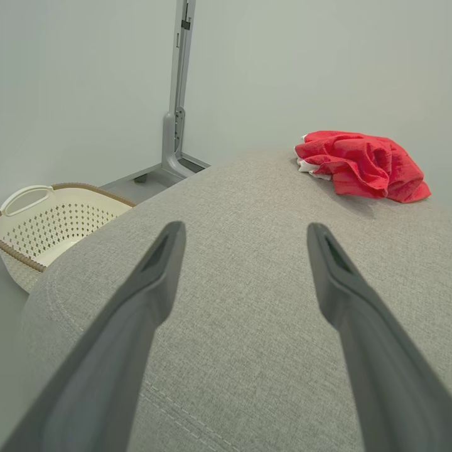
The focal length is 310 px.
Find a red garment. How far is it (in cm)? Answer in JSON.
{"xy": [375, 171], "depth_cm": 37.9}
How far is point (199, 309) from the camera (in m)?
0.246
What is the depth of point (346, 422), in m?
0.197
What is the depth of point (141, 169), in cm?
96.5
